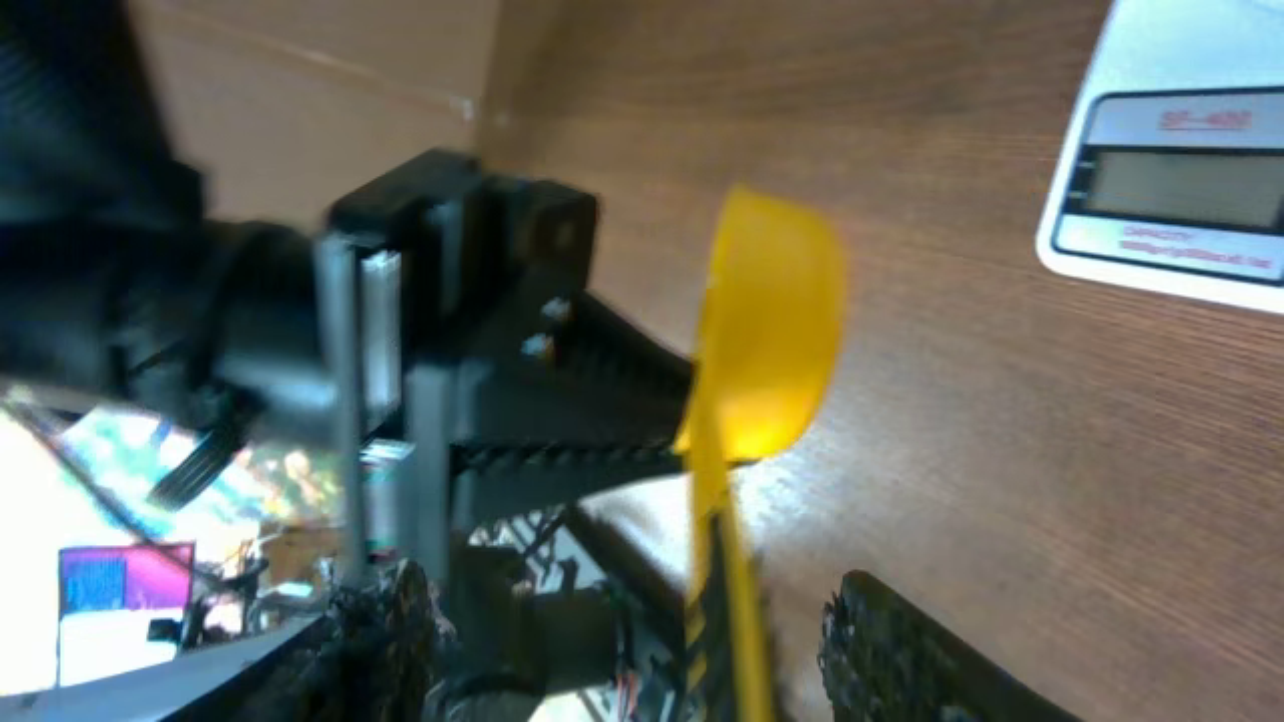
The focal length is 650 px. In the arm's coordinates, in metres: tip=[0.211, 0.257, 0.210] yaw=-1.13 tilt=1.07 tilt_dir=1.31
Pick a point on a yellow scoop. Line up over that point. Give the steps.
Yellow scoop: at (777, 271)
Spot straight below the gripper: (1164, 531)
Error right in the image ≈ -0.008 m
Error up in the image ≈ 0.060 m
Image right, in the arm's axes = (cos(yaw), sin(yaw)) = (cos(-1.13), sin(-1.13)) = (0.427, -0.904)
Image up, in the arm's axes = (-sin(yaw), cos(yaw)) = (0.904, 0.427)
Move = error right × image right + error up × image up = -0.008 × (0.427, -0.904) + 0.060 × (0.904, 0.427) = (0.051, 0.033) m
New position = tip + move = (0.211, 0.257) + (0.051, 0.033) = (0.262, 0.290) m
Length of the move = √(0.051² + 0.033²) = 0.061 m
Lined up before moving (within 0.02 m)? 0.061 ≥ 0.02, so no
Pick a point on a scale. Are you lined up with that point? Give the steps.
Scale: at (1166, 199)
Spot straight below the gripper: (1164, 531)
Error right in the image ≈ 0.018 m
Error up in the image ≈ 0.109 m
Image right, in the arm's axes = (cos(yaw), sin(yaw)) = (cos(-1.13), sin(-1.13)) = (0.427, -0.904)
Image up, in the arm's axes = (-sin(yaw), cos(yaw)) = (0.904, 0.427)
Move = error right × image right + error up × image up = 0.018 × (0.427, -0.904) + 0.109 × (0.904, 0.427) = (0.106, 0.030) m
New position = tip + move = (0.211, 0.257) + (0.106, 0.030) = (0.317, 0.287) m
Length of the move = √(0.106² + 0.030²) = 0.110 m
Lined up (within 0.02 m)? 0.110 ≥ 0.02, so no
